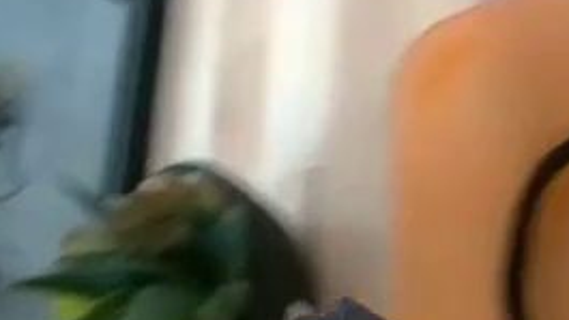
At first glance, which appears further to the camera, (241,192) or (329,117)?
(329,117)

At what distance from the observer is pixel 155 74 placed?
0.43m

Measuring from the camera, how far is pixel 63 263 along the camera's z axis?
0.23m

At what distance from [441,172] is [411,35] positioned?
104 millimetres

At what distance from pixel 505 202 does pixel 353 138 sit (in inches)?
3.70

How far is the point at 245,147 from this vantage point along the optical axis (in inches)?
13.95

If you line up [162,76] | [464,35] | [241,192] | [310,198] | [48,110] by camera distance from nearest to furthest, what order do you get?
[464,35]
[241,192]
[310,198]
[162,76]
[48,110]

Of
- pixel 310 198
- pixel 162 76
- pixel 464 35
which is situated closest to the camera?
pixel 464 35

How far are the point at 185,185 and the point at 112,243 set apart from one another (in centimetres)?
3.4

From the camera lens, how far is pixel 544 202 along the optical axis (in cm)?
22.7

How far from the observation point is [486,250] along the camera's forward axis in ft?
0.71

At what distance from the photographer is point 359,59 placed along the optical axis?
0.32 m

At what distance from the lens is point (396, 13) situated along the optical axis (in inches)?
12.17

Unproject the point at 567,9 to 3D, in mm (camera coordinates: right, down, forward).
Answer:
(75, -39, 188)

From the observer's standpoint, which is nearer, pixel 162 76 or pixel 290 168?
pixel 290 168

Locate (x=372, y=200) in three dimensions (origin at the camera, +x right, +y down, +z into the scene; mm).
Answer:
(36, 17, 287)

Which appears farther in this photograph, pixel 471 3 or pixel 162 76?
pixel 162 76

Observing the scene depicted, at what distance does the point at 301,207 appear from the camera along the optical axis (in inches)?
12.39

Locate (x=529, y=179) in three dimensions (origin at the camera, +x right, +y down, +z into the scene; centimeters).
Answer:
(7.8, 0.6, 22.3)

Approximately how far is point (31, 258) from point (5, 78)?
909 mm

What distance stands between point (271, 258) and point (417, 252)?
0.241 ft

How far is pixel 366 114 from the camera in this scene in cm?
30.4

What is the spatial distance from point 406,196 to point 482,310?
4.5 cm
